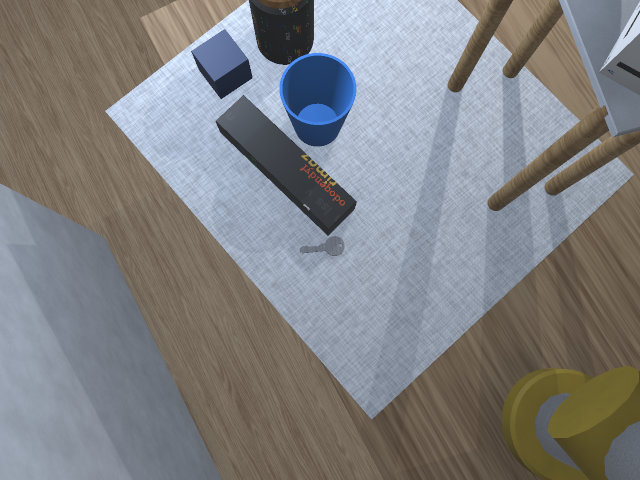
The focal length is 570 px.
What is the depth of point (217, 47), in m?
0.66
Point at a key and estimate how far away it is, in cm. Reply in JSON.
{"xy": [327, 246], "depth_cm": 66.1}
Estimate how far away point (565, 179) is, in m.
0.63
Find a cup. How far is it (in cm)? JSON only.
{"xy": [317, 96], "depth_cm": 67.7}
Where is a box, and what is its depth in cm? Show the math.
Location: (286, 165)
Endpoints: (228, 109), (343, 220)
Size in pixels = sqrt((343 - 228)^2 + (220 - 109)^2) = 160 px
Actual size: about 18.5 cm
Distance = focal length * actual size / size in pixels = 570 * 18.5 / 160 = 65.9 cm
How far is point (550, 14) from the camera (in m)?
0.57
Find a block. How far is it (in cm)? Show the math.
Location: (222, 64)
Endpoints: (207, 40), (238, 86)
Size in pixels = sqrt((238 - 207)^2 + (86 - 40)^2) = 55 px
Actual size: about 6.3 cm
Distance = focal length * actual size / size in pixels = 570 * 6.3 / 55 = 65.3 cm
